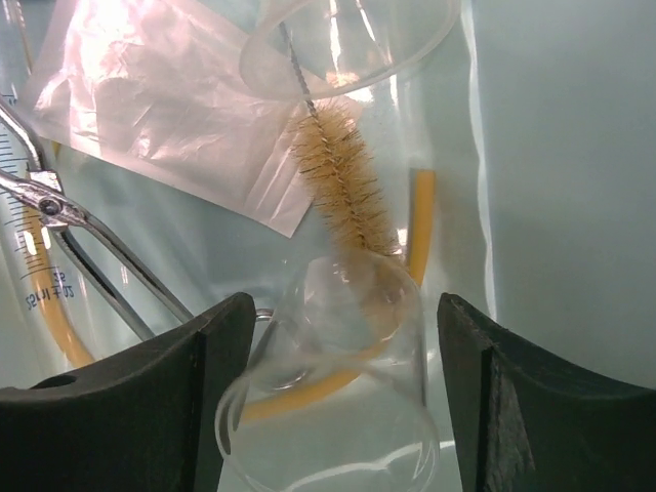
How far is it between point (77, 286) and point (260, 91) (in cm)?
10.1

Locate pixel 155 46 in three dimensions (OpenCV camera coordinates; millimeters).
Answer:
(-54, -63, 146)

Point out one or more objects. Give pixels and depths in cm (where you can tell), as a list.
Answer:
- bottle brush [346,174]: 16.8 cm
- clear beaker [341,410]
- metal forceps [44,200]: 14.4 cm

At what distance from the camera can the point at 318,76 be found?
6.33 inches

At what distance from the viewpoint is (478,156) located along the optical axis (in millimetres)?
148

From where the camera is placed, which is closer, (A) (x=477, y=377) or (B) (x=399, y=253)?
(A) (x=477, y=377)

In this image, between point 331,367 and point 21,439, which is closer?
point 21,439

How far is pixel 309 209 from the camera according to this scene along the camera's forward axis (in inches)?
6.80

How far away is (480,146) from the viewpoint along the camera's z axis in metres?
0.146

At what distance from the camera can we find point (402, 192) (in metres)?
0.174

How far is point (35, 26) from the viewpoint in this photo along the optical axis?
5.50 inches

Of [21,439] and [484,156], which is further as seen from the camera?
[484,156]

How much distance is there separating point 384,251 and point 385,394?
0.212 feet

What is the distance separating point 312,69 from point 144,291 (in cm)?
10.6

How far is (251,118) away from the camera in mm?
160

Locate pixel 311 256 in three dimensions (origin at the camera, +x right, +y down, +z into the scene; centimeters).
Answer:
(-0.6, 0.4, 18.0)

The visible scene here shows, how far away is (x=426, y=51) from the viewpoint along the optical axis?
154 mm
